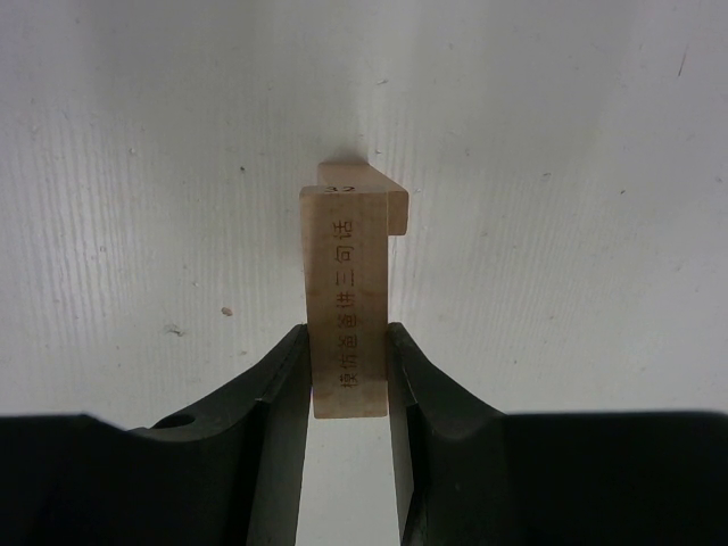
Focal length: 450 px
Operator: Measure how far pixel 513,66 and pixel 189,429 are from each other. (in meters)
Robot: Estimated: 0.204 meters.
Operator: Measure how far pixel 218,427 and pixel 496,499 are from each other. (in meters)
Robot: Estimated: 0.049 meters.
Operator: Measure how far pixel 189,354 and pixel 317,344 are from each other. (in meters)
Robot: Estimated: 0.118 meters.
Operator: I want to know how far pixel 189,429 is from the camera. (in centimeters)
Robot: Approximately 6.7 centimeters.
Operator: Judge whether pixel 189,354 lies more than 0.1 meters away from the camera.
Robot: yes
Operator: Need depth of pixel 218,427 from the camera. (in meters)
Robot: Its depth is about 0.069 meters.
